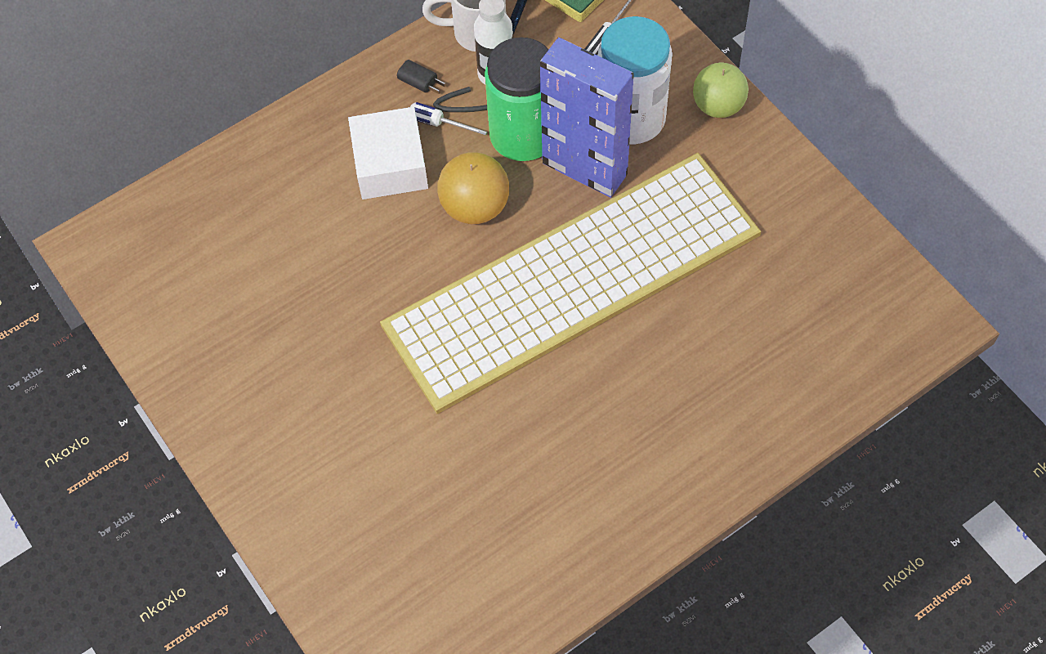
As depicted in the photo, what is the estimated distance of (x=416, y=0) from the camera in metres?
2.442

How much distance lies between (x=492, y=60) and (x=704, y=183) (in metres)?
0.289

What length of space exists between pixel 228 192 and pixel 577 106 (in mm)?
444

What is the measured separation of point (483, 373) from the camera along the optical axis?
1689 millimetres

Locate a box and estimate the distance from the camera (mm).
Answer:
(585, 116), 1694 mm

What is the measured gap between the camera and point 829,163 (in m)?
1.822

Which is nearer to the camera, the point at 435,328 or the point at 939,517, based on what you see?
the point at 435,328

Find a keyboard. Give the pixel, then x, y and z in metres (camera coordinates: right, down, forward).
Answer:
(568, 281), at (0.052, -0.052, 1.737)

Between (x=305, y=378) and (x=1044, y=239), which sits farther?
(x=1044, y=239)

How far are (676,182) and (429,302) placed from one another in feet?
1.074

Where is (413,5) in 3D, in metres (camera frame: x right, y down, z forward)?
(-0.175, -0.517, 2.448)

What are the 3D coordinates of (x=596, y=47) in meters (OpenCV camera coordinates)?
(0.091, -0.347, 1.892)

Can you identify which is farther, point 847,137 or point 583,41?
point 847,137

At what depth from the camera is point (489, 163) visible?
68.86 inches

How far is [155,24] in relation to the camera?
2120mm

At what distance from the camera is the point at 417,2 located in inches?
96.37

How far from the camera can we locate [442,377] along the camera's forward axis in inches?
66.35

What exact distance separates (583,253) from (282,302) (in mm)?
351

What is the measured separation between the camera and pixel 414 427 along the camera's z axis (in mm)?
1677
